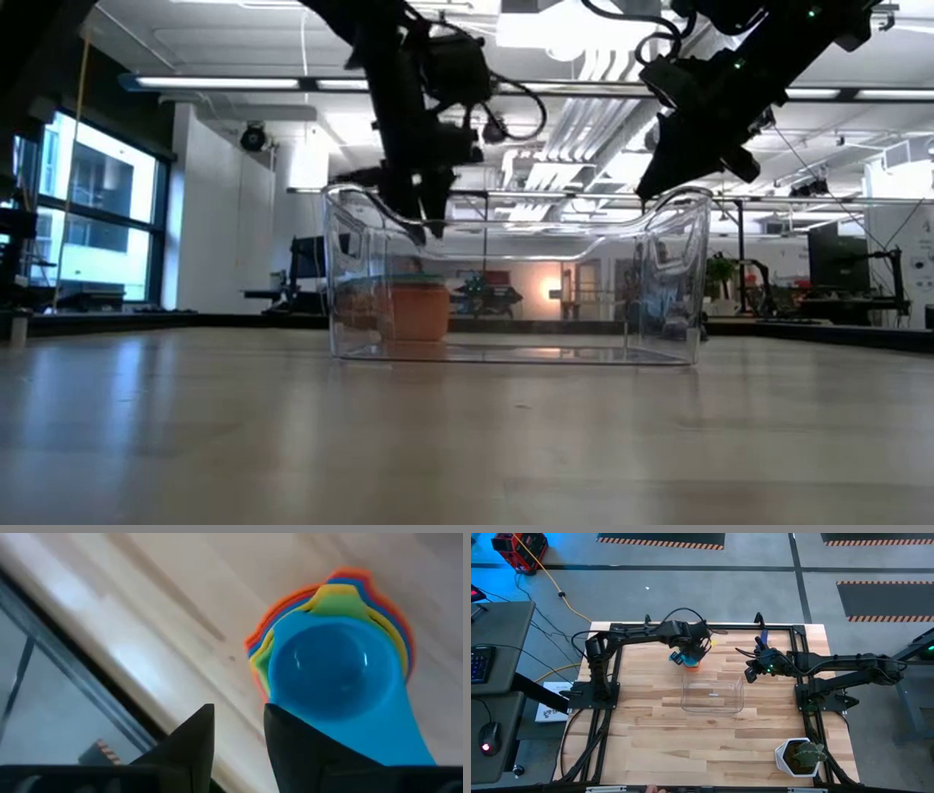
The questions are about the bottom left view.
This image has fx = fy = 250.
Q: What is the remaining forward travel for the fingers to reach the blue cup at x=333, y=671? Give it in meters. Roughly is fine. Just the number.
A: 0.03
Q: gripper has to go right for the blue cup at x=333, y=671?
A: Yes
